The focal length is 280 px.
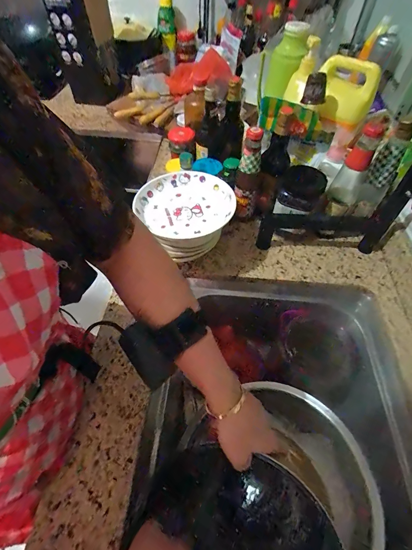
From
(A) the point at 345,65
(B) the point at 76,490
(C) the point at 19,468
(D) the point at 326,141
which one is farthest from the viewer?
(A) the point at 345,65

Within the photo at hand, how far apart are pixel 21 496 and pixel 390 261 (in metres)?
0.755

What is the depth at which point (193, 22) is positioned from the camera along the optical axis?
4.209 ft

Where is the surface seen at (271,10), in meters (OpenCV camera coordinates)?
(0.253, -1.019, 1.086)

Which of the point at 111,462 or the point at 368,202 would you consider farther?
the point at 368,202

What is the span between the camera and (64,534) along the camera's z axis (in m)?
0.353

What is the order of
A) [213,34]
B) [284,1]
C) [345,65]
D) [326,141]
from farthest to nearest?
[213,34] → [284,1] → [345,65] → [326,141]

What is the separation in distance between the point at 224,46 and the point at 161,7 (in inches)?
13.55

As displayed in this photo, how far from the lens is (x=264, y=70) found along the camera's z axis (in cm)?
83.3

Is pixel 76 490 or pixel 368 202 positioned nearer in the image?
pixel 76 490

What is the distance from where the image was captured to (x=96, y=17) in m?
0.924

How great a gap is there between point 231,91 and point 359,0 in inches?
37.69

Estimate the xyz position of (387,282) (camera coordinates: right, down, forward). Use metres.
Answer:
(0.391, 0.017, 0.606)

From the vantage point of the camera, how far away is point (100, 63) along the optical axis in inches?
38.44

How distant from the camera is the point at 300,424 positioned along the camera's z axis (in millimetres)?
557

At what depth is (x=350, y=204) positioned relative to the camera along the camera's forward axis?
2.113 ft

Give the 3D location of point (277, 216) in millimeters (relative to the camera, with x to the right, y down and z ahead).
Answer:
(161, -131, 632)

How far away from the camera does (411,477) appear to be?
43.3cm

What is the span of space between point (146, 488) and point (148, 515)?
1.17 inches

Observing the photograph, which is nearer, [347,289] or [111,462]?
[111,462]

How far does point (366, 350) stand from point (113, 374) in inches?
19.18

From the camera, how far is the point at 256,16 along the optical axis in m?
1.128

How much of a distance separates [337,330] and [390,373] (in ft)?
0.382
